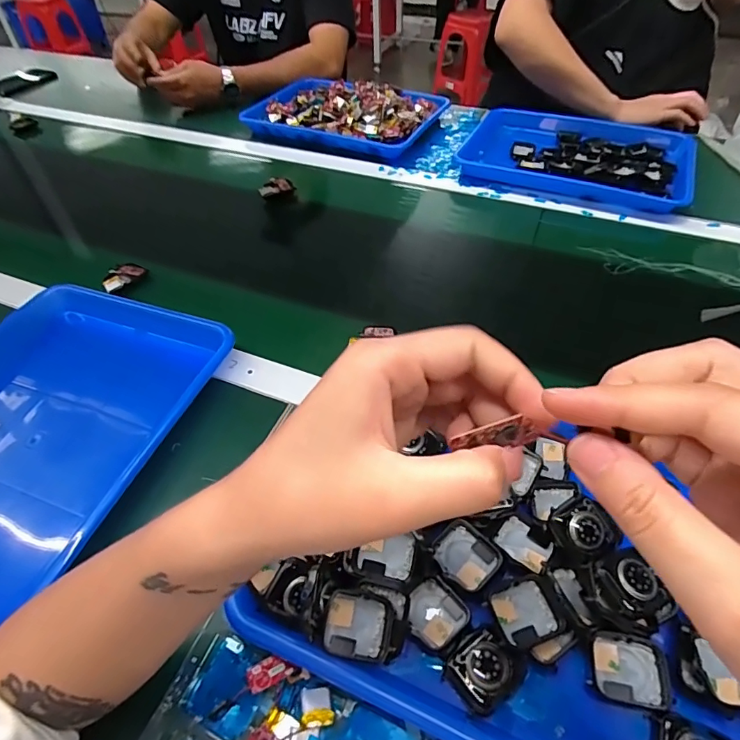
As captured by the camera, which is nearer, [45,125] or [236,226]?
[45,125]

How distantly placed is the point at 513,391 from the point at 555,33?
895 millimetres

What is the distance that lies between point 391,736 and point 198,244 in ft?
5.164

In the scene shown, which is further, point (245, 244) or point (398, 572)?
point (245, 244)

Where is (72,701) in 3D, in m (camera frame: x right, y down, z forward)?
(-0.145, 0.161, 0.230)

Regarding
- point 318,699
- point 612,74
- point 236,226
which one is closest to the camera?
point 318,699

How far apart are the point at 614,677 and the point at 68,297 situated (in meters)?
0.620

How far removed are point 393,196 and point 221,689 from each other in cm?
176.7

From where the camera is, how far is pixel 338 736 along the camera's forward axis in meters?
0.282

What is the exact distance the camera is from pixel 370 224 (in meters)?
1.809

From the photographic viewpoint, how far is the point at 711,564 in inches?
4.76

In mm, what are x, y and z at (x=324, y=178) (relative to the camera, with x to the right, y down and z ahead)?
(-160, -673, 1660)

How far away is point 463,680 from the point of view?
0.280 meters

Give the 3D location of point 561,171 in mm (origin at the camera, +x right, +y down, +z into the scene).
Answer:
(285, -296, 703)

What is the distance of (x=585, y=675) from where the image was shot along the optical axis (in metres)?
0.282

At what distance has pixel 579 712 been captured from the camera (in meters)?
0.275

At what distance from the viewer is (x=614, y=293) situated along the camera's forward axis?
56.6 cm

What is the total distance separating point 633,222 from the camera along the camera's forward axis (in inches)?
24.92

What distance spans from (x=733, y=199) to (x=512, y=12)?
18.53 inches

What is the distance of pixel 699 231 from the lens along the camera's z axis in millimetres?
619

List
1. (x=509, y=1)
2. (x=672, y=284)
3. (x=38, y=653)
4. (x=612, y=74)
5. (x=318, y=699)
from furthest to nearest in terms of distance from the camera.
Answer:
(x=612, y=74)
(x=509, y=1)
(x=672, y=284)
(x=318, y=699)
(x=38, y=653)

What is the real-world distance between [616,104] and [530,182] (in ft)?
0.951

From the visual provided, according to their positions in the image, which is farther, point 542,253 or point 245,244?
point 245,244
